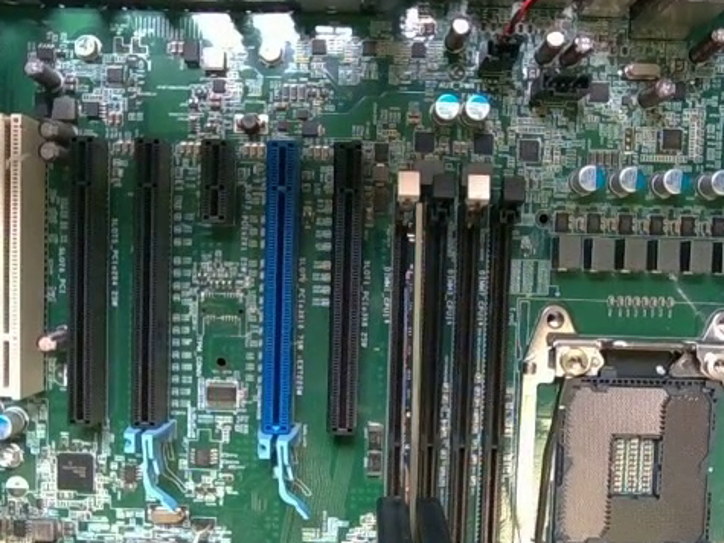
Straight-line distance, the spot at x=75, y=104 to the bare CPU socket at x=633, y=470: 21.5 centimetres.
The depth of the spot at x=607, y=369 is 19.1 centimetres.
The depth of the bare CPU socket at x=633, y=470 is 19.3 centimetres.
